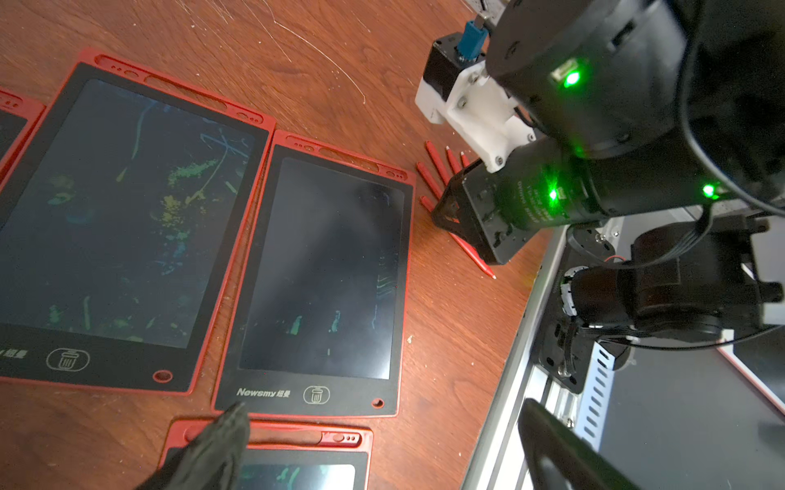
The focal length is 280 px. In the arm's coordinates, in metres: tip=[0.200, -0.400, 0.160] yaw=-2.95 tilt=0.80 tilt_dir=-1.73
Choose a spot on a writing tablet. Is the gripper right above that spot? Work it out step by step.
Writing tablet: pixel (328, 463)
Where the gripper would land: (329, 365)
Offset right in the image ≈ 0.003 m
Offset up in the image ≈ -0.066 m
Image right, in the arm's axes = (cos(yaw), sin(yaw)) = (cos(-2.95), sin(-2.95)) = (-0.982, -0.190)
Image up, in the arm's axes = (-sin(yaw), cos(yaw)) = (0.190, -0.982)
Move = offset right × image right + offset up × image up = 0.003 × (-0.982, -0.190) + (-0.066) × (0.190, -0.982) = (-0.015, 0.064) m
Goal = tip + move = (0.200, -0.400) + (-0.015, 0.064) = (0.185, -0.336) m
Distance to move = √((-0.015)² + 0.064²) = 0.066 m
Lined up (within 0.02 m)? 0.066 ≥ 0.02, so no
